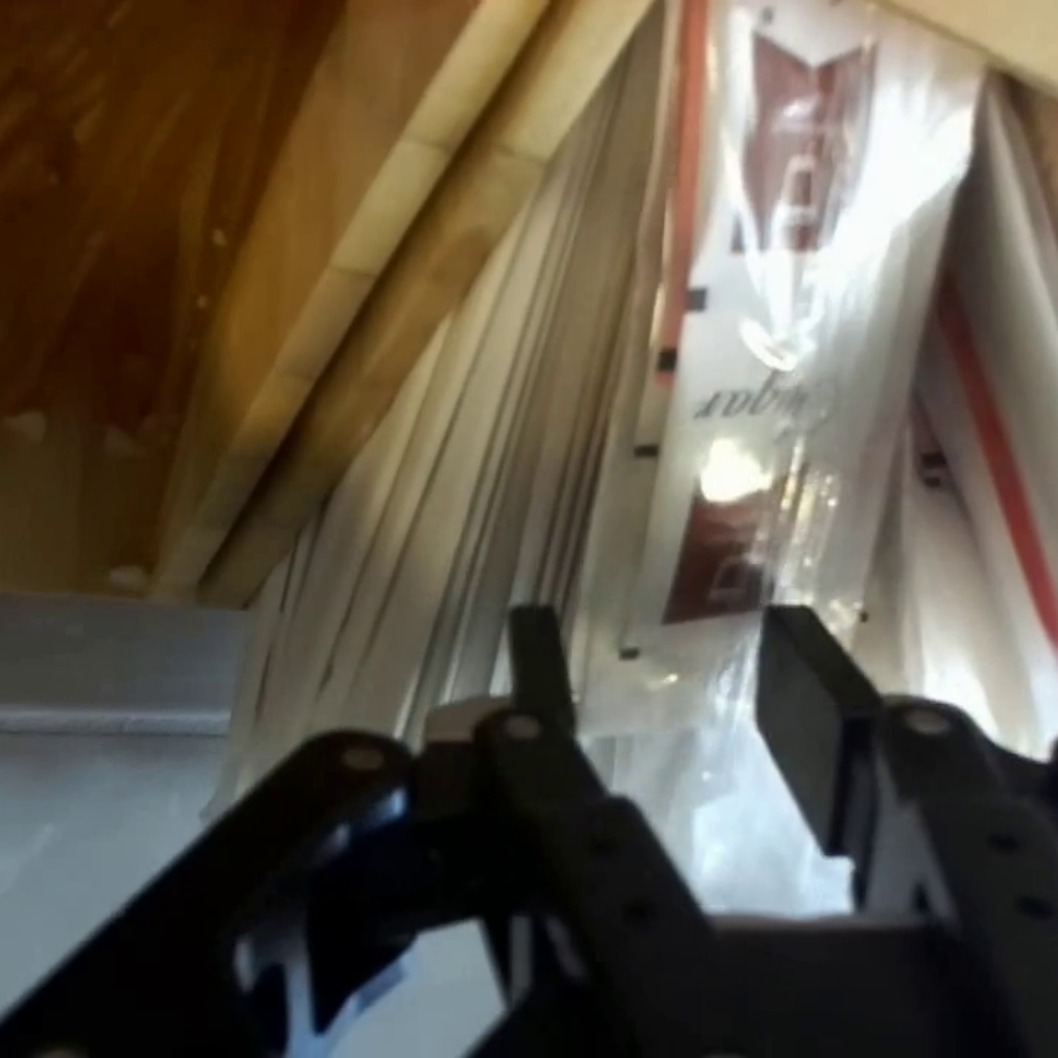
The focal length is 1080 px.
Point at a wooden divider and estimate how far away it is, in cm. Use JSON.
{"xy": [394, 293], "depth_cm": 16.0}
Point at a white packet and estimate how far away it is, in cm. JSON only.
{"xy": [773, 351], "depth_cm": 15.0}
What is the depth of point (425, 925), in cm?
12.0
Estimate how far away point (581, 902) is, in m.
0.09
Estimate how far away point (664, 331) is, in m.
0.14
